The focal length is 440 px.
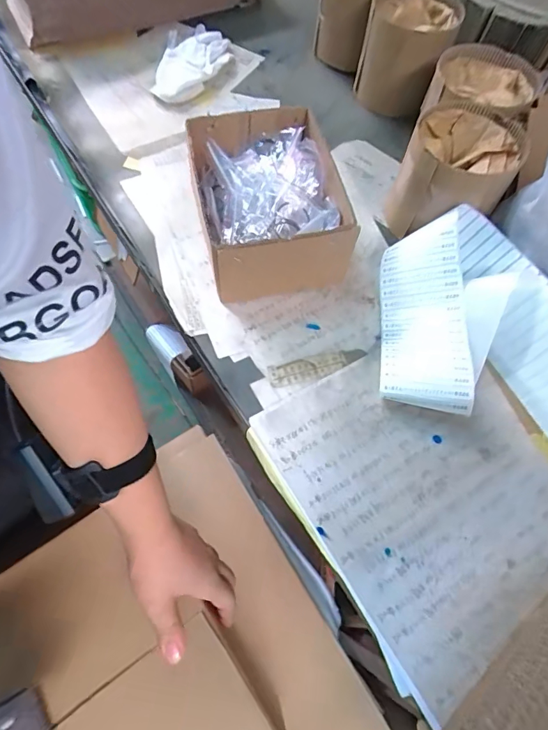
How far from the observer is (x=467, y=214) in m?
0.472

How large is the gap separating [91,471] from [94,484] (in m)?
0.010

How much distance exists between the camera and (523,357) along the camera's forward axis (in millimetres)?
448

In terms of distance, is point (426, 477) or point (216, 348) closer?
point (426, 477)

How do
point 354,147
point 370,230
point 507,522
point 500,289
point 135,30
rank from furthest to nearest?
point 135,30 > point 354,147 > point 370,230 > point 500,289 > point 507,522

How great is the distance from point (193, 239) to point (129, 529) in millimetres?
328

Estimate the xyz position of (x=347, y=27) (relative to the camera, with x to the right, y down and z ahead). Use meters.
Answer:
(0.108, -0.493, 0.639)

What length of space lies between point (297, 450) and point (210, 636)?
0.182m

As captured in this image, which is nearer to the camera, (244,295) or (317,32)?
(244,295)

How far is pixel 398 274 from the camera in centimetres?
47.4

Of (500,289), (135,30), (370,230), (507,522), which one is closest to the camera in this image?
(507,522)

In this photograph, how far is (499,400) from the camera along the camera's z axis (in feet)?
1.436

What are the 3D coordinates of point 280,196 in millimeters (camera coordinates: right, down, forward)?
(6, -179, 465)

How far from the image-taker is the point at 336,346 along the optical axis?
0.463 meters

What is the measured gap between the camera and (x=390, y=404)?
0.433 metres

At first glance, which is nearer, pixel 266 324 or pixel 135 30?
pixel 266 324

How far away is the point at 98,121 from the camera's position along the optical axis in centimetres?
60.1

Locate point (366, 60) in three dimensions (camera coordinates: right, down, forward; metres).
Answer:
(0.131, -0.428, 0.616)

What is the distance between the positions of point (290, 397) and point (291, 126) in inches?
12.02

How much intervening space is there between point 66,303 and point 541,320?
0.437 metres

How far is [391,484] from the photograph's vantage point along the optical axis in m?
0.400

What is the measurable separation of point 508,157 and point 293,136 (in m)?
0.230

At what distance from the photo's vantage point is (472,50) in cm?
52.8
